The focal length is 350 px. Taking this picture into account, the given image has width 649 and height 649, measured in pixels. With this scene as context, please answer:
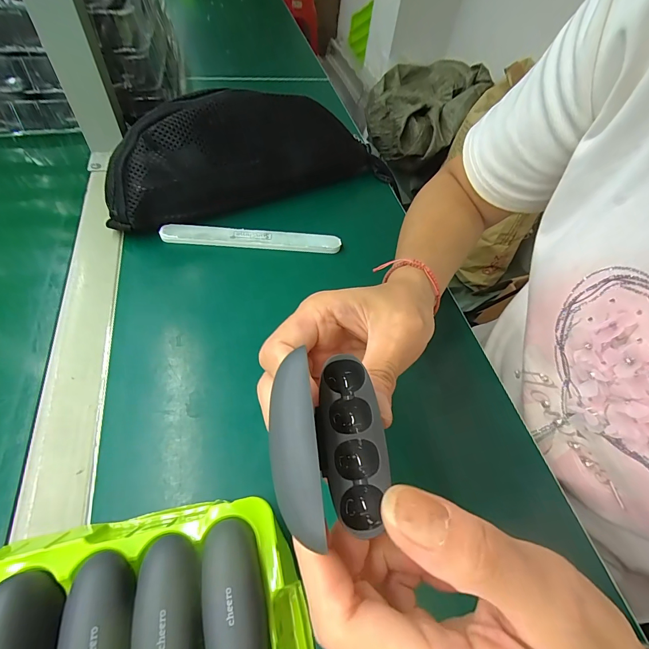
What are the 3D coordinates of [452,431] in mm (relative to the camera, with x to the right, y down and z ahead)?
(118, 99, 321)

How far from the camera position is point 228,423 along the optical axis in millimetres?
245

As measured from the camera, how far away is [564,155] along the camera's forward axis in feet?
0.751

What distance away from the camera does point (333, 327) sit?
0.185m

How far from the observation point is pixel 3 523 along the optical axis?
0.199 meters

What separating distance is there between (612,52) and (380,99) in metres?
1.143

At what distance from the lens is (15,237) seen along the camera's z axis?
524mm

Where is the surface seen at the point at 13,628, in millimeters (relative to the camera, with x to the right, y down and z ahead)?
(-132, 129, 147)

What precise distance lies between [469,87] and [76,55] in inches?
43.78

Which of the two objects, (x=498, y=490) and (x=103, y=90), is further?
(x=103, y=90)

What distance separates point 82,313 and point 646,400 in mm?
392

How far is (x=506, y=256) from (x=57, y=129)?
1.040m

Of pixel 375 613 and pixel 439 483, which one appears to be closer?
pixel 375 613

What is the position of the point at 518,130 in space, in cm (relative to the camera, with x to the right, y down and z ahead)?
(14.1, -14.1, 25.2)

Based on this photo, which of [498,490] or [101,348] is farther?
[498,490]

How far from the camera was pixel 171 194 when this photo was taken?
0.325 metres

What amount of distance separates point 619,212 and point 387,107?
1.158 m

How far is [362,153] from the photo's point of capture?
42.0 cm

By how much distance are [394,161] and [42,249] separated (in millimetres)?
1006

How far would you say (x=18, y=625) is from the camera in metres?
0.149

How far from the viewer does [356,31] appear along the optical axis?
207.4cm

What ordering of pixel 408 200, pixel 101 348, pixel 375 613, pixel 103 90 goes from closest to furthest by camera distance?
pixel 375 613 < pixel 101 348 < pixel 103 90 < pixel 408 200

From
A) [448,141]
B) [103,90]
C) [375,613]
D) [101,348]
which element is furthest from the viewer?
[448,141]
